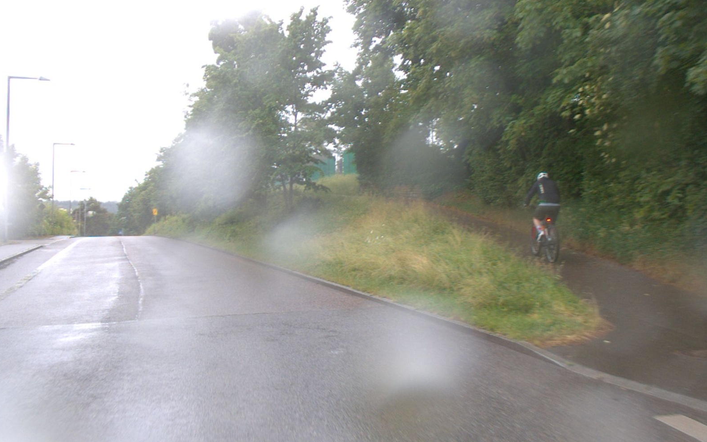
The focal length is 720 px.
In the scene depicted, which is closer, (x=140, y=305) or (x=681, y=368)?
(x=681, y=368)

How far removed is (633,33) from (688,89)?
1.91m

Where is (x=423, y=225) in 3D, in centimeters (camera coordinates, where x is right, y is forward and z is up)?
(169, 1744, -10)

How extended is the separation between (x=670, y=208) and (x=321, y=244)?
786 cm

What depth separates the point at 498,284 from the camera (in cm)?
983

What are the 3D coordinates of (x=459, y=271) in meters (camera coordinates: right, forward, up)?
(1.68, 11.53, -0.77)

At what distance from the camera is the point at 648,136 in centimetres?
1441

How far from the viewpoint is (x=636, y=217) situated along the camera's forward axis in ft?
47.9

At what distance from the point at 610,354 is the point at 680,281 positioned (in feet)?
16.3

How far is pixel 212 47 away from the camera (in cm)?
4138

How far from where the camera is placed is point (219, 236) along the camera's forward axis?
37.0m

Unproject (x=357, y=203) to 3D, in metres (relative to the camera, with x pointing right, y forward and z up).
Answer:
(0.17, 27.76, 0.64)

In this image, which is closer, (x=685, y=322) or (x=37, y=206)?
(x=685, y=322)

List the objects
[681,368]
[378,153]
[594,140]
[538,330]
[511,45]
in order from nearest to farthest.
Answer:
[681,368] → [538,330] → [594,140] → [511,45] → [378,153]

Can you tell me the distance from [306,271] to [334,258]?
776mm

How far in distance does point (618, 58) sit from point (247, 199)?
28.5 metres

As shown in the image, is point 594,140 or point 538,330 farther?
point 594,140

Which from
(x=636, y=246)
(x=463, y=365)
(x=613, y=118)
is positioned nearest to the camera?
(x=463, y=365)

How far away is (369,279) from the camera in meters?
13.4

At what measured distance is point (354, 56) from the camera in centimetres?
3810

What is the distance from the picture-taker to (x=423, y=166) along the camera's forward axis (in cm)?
3081

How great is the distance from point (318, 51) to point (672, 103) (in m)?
21.6

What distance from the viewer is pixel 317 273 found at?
16082 millimetres
